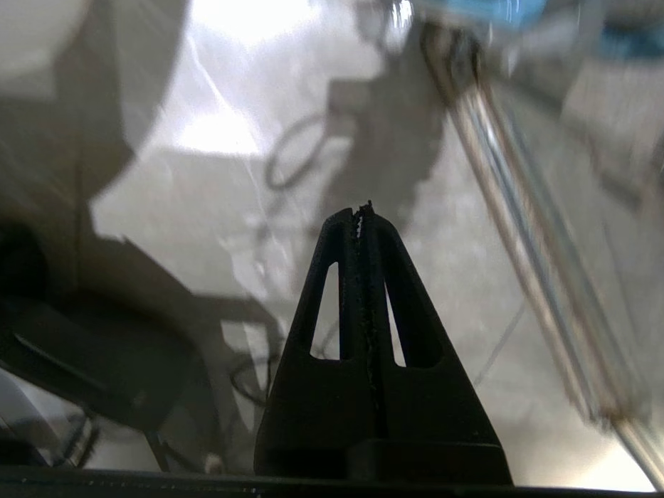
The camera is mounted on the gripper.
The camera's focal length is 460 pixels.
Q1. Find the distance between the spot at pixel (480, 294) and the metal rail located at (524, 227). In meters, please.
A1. That's roughly 0.102m.

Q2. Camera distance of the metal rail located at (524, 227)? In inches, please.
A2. The camera is 20.2in from the metal rail located at (524, 227).

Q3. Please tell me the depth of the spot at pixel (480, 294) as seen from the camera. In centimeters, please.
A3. Maybe 56.9cm.

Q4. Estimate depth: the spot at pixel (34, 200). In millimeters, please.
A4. I'd estimate 523mm.

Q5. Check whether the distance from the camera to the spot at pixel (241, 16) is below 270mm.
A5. no

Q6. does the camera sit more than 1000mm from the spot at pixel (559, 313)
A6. no

